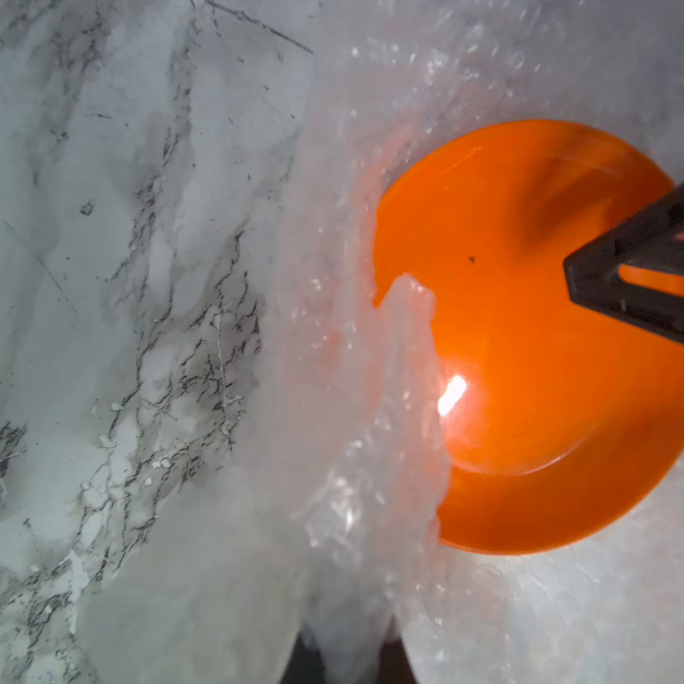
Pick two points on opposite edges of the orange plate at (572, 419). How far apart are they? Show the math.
True size ≈ 14.8 cm
Edge pixels: (496, 125), (594, 532)
Size in the image = √((594 − 496)² + (532 − 125)²) = 419 px
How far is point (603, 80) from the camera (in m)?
0.145
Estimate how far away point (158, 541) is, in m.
0.196
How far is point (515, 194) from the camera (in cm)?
14.7
